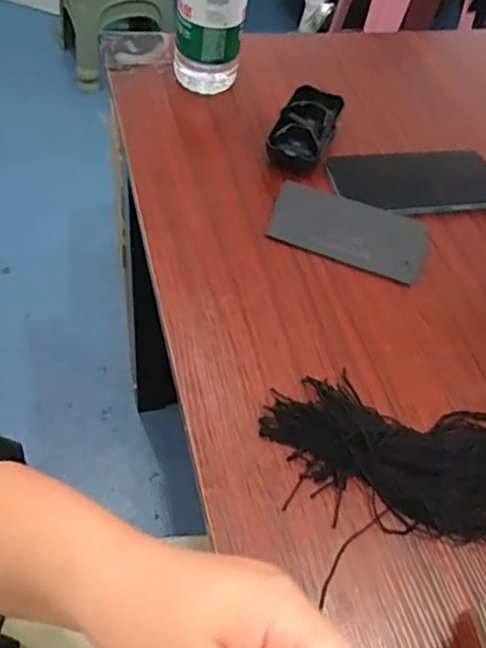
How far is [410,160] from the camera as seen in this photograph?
56.6 centimetres

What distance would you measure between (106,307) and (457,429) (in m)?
1.008

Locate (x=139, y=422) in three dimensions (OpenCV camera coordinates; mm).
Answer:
(-195, 184, 1161)

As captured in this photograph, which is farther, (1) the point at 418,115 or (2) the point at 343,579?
(1) the point at 418,115

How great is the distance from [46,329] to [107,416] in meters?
0.281

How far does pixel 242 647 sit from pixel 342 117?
480mm

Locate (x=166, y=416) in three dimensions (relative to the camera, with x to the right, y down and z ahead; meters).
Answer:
(-0.144, 0.173, 1.159)

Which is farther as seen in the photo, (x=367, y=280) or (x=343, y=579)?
(x=367, y=280)

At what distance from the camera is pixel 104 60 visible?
59.1cm

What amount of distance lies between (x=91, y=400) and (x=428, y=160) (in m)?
0.826

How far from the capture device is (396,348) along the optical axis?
45.2 centimetres

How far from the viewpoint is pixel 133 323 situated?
1023 millimetres

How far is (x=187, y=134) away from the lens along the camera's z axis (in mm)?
585

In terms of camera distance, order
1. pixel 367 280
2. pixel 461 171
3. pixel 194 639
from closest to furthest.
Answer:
pixel 194 639, pixel 367 280, pixel 461 171

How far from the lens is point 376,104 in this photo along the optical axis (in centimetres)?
61.3

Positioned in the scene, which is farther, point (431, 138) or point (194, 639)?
point (431, 138)

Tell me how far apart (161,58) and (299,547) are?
19.48 inches

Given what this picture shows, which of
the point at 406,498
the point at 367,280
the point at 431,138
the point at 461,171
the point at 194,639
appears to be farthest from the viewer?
the point at 431,138

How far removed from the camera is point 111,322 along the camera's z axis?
1.293 meters

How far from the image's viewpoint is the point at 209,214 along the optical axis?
51.8 centimetres

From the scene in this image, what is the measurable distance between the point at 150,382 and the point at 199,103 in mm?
638

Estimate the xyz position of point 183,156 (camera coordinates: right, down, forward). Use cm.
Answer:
(-5.7, -16.1, 57.2)

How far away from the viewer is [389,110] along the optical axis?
622 mm
